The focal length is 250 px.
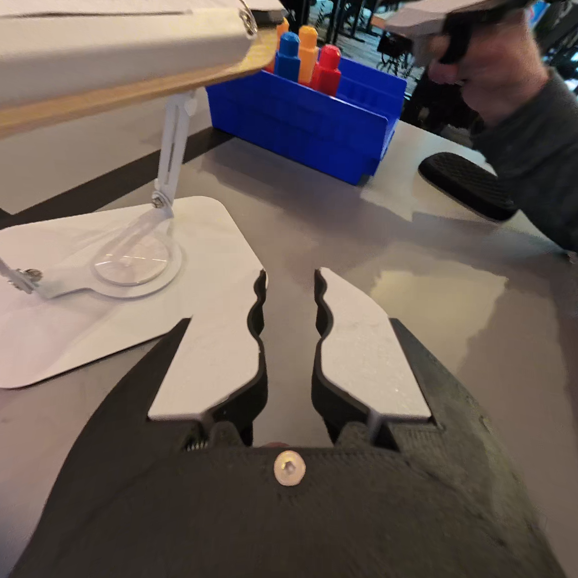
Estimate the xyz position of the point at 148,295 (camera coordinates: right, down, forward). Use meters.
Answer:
(-0.128, 0.006, 0.230)

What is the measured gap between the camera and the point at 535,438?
0.718 ft

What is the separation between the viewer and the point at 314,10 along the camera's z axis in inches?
151.25

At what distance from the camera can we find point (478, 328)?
282 millimetres

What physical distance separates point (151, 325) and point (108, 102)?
6.10 inches

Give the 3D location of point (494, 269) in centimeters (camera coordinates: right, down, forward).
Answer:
(28.7, -2.7, 35.0)

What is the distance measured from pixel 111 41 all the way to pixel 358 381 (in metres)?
0.15

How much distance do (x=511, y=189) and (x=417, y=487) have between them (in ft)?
1.53

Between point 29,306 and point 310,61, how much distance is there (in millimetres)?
472

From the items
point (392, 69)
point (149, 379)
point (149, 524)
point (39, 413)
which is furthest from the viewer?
point (392, 69)

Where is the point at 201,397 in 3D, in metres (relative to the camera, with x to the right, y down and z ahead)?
(-0.023, 0.029, 0.066)

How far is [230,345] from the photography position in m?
0.08

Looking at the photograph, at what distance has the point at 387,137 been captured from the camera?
0.43 meters

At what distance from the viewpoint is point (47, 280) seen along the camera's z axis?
217 mm

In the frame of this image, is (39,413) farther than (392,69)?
No

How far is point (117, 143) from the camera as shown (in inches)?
14.19

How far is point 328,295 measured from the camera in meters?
0.10

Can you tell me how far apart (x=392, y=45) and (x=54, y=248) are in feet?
6.88

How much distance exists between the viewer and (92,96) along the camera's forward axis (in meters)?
0.11

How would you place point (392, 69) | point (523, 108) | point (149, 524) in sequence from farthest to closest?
point (392, 69)
point (523, 108)
point (149, 524)

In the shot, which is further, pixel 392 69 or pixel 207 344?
pixel 392 69

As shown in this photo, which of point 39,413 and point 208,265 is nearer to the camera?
point 39,413

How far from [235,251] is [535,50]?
1.285 feet
